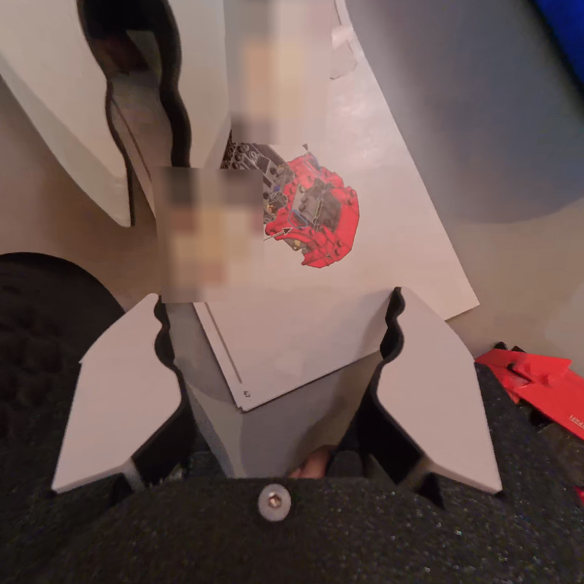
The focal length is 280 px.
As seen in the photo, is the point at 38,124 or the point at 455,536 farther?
the point at 38,124

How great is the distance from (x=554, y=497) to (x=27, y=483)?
4.05 inches

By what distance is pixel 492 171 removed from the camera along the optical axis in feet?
0.495

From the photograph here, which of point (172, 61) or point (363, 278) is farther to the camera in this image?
point (363, 278)

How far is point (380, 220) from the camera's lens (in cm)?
14.6

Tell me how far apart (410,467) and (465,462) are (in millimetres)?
11

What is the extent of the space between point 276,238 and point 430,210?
7.9 cm

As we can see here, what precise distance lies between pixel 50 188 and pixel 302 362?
153 millimetres

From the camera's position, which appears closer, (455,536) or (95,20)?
(455,536)

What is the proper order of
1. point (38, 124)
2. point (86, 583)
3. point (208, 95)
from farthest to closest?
point (208, 95) → point (38, 124) → point (86, 583)

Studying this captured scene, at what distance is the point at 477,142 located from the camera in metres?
0.151

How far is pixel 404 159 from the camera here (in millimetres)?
149

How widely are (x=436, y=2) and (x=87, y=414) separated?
0.760ft

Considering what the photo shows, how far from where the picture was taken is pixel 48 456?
56mm

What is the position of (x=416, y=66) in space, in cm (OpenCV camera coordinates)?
(6.2, -11.3, 15.2)

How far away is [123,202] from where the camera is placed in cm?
9.7

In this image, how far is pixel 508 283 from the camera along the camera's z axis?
14.8 centimetres

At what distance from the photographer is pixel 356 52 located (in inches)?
5.93

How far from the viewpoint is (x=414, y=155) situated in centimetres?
14.9

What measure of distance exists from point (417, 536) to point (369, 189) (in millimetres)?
138

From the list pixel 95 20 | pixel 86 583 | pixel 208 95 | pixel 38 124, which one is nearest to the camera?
pixel 86 583

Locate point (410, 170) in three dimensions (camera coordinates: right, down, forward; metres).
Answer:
(0.059, -0.061, 0.149)

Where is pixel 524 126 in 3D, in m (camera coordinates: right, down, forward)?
(0.117, -0.083, 0.153)
